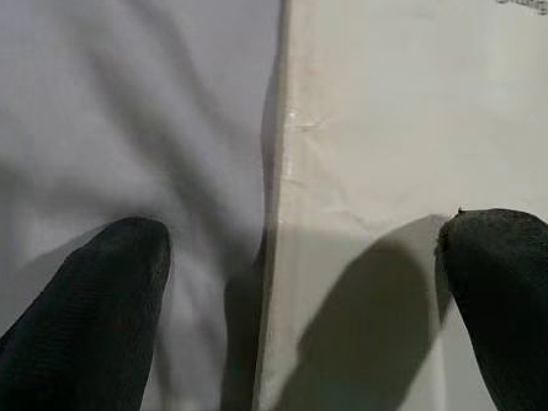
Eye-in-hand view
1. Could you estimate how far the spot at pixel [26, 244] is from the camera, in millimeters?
I'd say 97mm.
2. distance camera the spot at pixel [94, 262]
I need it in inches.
The depth is 3.3in.
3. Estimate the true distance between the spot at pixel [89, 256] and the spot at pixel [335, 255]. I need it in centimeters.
~4.9cm
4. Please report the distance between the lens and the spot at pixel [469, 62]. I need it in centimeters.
I'd estimate 11.9cm.
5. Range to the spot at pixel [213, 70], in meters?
Close to 0.106m.
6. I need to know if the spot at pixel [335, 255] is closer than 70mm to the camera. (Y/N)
N
